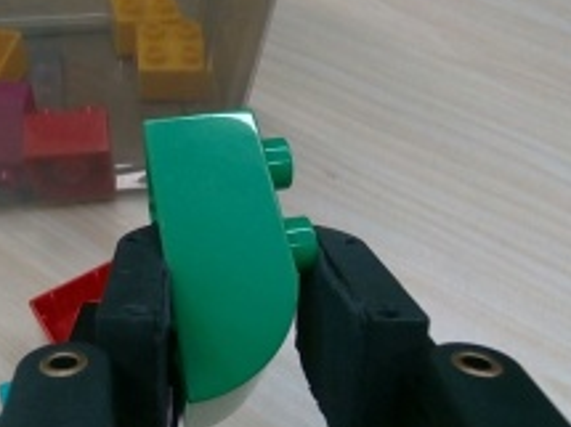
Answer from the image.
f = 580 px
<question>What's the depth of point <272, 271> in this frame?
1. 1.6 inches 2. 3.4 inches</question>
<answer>2. 3.4 inches</answer>
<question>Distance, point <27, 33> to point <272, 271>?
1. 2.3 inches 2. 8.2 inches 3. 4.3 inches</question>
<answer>3. 4.3 inches</answer>
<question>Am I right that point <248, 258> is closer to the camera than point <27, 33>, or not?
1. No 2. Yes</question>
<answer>2. Yes</answer>
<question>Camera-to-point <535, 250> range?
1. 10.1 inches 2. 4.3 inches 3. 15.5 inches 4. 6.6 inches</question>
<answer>1. 10.1 inches</answer>
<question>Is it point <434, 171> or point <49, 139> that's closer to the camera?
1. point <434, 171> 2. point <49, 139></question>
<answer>2. point <49, 139></answer>
